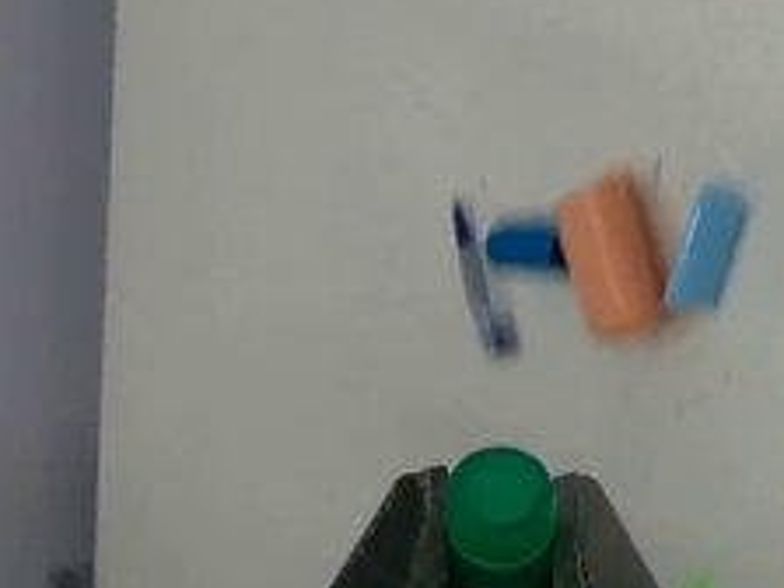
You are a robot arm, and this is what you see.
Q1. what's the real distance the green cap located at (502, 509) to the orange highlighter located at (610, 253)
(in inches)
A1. Around 9.7 in.

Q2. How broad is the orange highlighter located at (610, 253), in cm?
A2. Around 2.3 cm.

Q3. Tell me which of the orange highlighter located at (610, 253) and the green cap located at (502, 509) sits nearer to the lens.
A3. The green cap.

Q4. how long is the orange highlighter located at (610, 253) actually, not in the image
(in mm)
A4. Around 40 mm.

